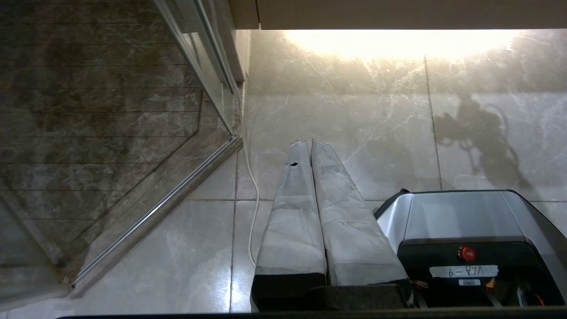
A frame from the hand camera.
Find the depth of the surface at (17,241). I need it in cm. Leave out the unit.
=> 78.1
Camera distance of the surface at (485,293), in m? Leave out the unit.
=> 0.538
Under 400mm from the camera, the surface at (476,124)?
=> no
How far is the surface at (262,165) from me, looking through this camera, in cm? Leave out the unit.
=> 83.7
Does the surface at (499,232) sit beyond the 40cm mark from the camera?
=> yes
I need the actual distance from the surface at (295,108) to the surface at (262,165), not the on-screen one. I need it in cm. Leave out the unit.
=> 20.5
